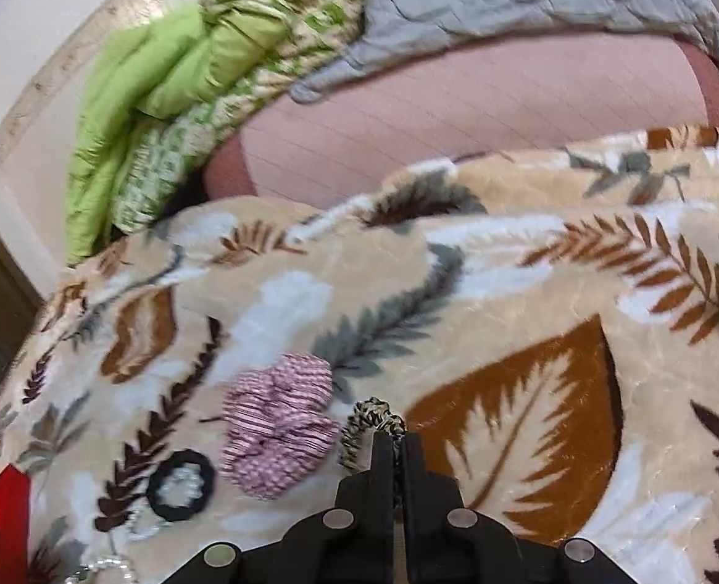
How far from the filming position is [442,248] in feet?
1.030

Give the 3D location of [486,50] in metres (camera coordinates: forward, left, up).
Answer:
(0.368, -0.142, 0.295)

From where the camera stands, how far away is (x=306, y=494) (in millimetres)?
184

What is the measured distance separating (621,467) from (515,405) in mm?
69

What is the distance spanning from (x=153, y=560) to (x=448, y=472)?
0.198 m

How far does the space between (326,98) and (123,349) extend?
14.89 inches

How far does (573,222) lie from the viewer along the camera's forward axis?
0.286 meters

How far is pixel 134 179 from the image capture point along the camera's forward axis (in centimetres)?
54.6

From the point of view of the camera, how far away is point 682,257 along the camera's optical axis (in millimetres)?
214

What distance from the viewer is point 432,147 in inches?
16.08

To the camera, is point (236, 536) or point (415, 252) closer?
point (236, 536)

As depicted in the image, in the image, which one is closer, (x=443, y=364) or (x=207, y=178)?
(x=443, y=364)

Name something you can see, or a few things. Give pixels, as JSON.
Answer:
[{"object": "tan-and-black patterned hair tie", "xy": [369, 422]}]

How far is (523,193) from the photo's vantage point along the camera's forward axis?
13.16 inches

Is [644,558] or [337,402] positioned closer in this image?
[644,558]

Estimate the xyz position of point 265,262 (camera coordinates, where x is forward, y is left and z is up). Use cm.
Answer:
(34.7, 8.8, 2.9)

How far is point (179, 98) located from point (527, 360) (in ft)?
1.773

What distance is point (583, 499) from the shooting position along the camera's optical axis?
0.134 metres
